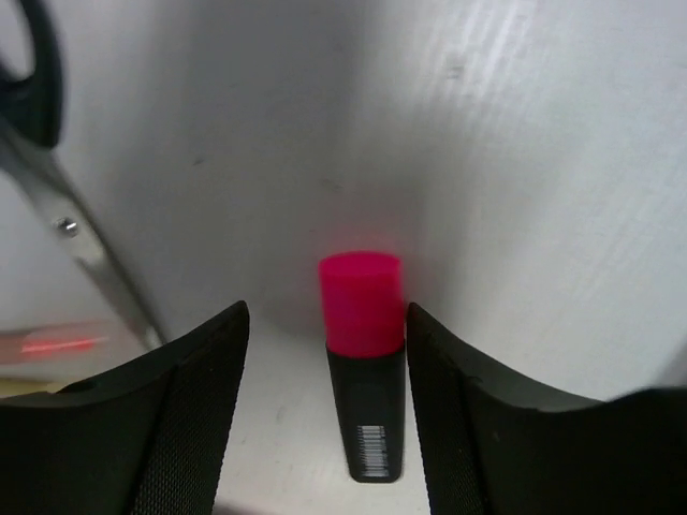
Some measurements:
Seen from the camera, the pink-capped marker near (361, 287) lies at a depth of 4.9 in.
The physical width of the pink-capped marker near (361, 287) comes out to 0.9 in.
